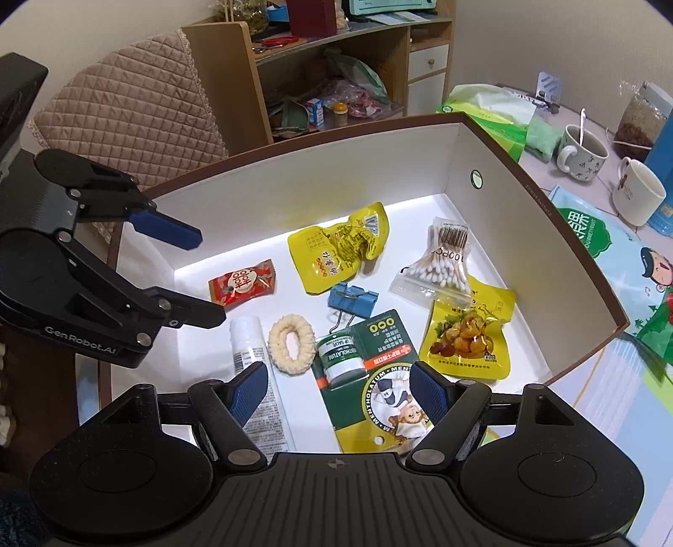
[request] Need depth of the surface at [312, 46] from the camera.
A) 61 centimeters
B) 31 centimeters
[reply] A
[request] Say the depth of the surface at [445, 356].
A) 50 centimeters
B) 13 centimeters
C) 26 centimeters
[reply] C
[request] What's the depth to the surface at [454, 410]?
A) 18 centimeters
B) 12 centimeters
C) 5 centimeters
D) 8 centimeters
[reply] D
